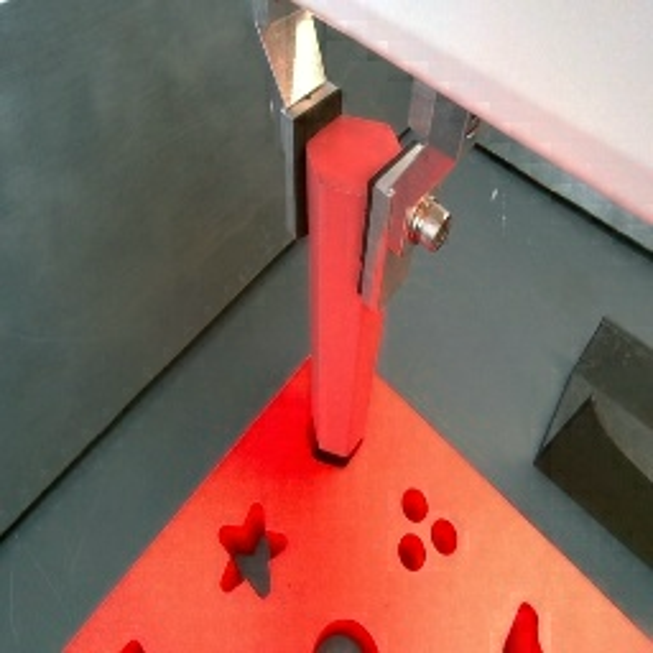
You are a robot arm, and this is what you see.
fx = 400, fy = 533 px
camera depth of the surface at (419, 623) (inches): 7.9
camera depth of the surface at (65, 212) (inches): 10.5
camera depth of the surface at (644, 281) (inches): 14.9
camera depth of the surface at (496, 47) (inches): 2.7
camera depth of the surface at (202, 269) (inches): 12.9
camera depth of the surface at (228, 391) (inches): 12.4
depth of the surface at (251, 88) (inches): 13.6
